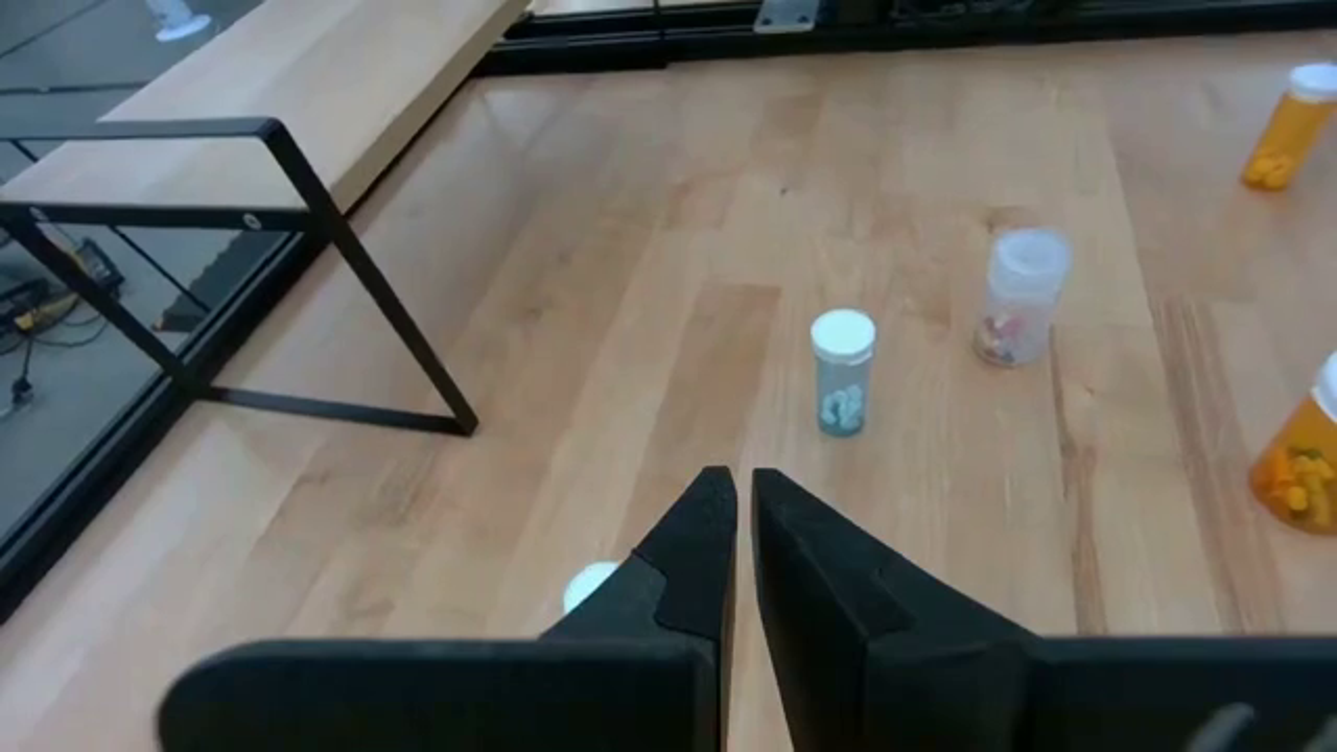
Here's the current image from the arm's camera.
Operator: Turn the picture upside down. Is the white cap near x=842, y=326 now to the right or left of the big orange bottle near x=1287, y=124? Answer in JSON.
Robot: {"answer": "right"}
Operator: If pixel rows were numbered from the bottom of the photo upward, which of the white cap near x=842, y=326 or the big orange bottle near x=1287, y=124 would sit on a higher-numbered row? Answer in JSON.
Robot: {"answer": "the big orange bottle"}
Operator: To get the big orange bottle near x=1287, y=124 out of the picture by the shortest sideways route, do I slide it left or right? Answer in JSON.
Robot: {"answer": "right"}
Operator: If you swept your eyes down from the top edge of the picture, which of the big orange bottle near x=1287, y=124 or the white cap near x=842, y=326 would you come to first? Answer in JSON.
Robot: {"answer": "the big orange bottle"}
